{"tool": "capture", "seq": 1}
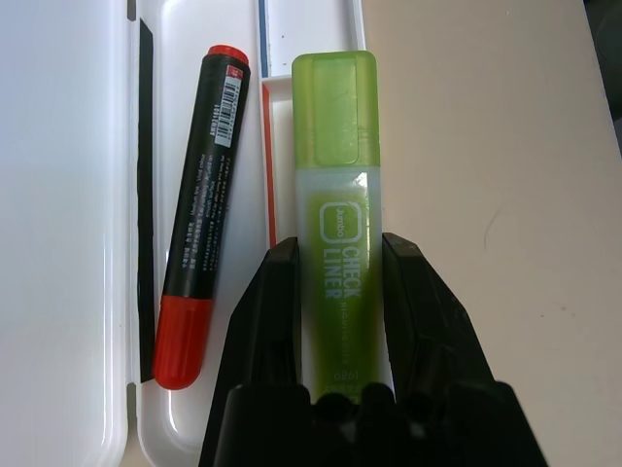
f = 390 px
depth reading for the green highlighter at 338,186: 10.9 cm.
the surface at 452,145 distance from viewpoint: 14.8 cm.
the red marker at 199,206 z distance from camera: 13.6 cm.
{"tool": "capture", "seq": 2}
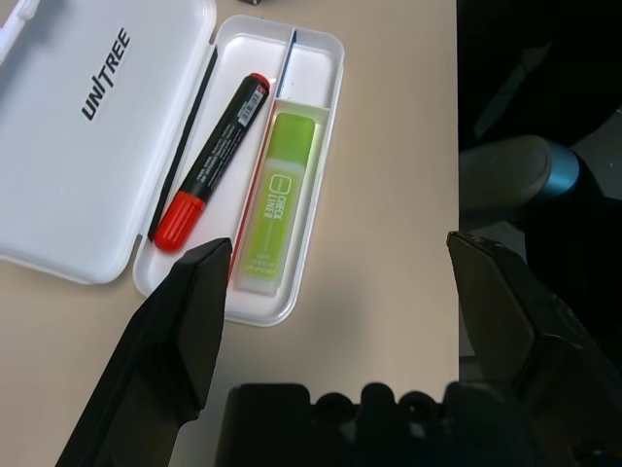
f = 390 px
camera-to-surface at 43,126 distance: 16.0 cm.
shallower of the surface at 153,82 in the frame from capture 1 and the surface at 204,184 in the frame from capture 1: The surface at 204,184 in the frame from capture 1.
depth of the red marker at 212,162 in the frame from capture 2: 22.3 cm.
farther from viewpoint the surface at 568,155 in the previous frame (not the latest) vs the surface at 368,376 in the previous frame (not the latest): The surface at 568,155 in the previous frame (not the latest).
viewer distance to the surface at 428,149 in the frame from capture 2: 26.3 cm.
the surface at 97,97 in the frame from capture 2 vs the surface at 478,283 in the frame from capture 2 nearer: The surface at 478,283 in the frame from capture 2.
